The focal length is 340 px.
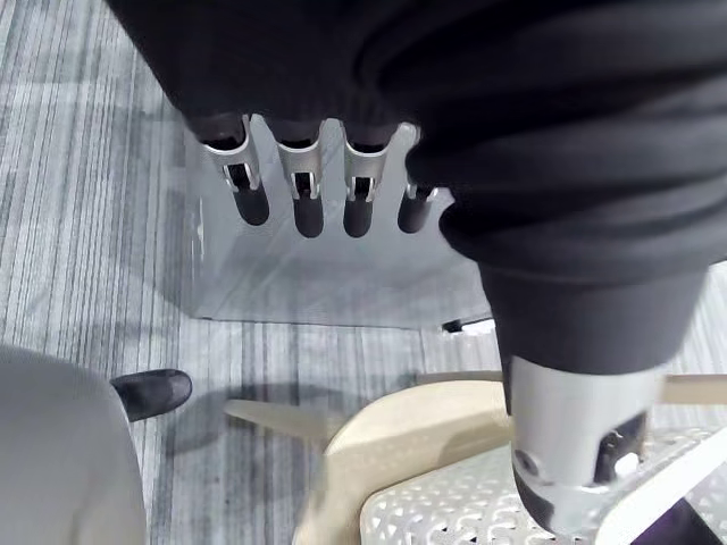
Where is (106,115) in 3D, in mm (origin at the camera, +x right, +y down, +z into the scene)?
(-454, -290, 588)

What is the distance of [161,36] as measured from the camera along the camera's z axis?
0.064 meters

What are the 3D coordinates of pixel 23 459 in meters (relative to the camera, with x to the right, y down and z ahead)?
(-0.153, 0.078, 0.149)

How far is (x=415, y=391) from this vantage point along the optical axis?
0.241 metres

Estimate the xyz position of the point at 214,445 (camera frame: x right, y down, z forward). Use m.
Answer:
(-0.245, 0.254, 0.538)

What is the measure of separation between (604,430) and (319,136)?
0.381ft

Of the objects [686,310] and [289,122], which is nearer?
[686,310]

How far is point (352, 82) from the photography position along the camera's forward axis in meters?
0.066

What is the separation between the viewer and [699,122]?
0.147ft

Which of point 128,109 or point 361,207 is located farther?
point 128,109

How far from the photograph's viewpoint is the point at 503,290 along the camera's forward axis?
7.1 centimetres

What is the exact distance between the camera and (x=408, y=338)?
2.499 feet

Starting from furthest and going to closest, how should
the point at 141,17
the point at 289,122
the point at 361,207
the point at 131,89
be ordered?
the point at 131,89 → the point at 361,207 → the point at 289,122 → the point at 141,17

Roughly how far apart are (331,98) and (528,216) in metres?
0.047

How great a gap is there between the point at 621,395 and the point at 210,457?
602 mm

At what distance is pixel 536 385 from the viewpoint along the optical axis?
0.253 ft

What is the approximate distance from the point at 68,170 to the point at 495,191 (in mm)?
716

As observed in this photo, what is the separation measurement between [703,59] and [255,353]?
629 millimetres

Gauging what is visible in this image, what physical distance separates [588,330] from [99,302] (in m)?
0.639

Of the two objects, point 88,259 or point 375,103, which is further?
point 88,259

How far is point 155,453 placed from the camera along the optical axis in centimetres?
50.2

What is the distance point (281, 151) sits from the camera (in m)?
0.122

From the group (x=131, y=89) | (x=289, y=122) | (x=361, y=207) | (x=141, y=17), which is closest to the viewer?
(x=141, y=17)
